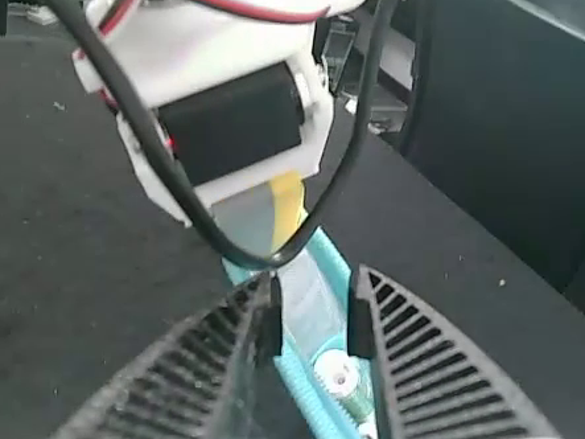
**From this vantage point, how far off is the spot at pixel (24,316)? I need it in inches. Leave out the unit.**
14

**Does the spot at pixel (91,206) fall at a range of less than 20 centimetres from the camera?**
No

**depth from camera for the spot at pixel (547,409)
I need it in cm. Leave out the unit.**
40

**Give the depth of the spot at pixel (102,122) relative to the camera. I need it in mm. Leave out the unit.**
521

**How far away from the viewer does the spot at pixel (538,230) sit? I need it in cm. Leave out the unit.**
71

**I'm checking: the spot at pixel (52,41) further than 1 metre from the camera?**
No

